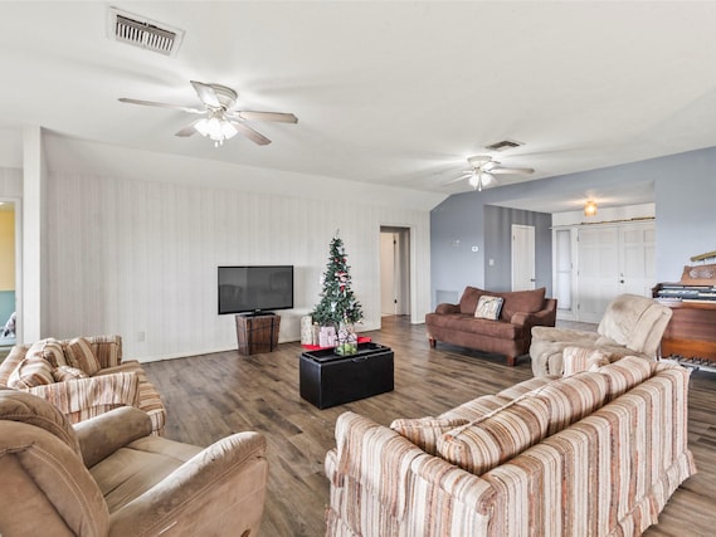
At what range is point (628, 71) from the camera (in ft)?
8.52

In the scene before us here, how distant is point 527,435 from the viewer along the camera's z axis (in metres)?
1.32

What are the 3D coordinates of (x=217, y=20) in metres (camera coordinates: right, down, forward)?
(-0.77, -1.35, 2.03)

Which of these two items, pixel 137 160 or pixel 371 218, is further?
pixel 371 218

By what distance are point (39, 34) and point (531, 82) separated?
3.18 meters

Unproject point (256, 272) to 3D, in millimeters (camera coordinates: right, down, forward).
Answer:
(-1569, 57, 5725)

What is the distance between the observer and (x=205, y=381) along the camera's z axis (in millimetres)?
4101

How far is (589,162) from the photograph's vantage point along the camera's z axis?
5109mm

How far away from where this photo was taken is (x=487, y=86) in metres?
2.81

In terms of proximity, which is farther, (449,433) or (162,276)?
(162,276)

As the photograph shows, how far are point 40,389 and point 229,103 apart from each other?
7.28 ft

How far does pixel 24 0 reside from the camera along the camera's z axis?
73.3 inches

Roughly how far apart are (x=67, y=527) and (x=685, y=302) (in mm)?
5201

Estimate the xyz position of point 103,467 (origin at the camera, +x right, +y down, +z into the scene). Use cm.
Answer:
(-104, 81, 152)

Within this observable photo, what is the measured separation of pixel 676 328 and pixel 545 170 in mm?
2655

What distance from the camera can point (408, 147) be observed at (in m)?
4.39

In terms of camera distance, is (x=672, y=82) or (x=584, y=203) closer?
(x=672, y=82)

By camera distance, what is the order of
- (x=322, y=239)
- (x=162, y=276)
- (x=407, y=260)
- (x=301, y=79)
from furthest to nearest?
(x=407, y=260), (x=322, y=239), (x=162, y=276), (x=301, y=79)

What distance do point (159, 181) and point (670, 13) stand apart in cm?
538

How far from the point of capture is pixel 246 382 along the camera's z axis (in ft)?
13.2

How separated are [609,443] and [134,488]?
6.05ft

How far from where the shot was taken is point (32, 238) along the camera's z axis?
11.4ft

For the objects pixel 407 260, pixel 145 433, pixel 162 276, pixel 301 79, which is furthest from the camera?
pixel 407 260
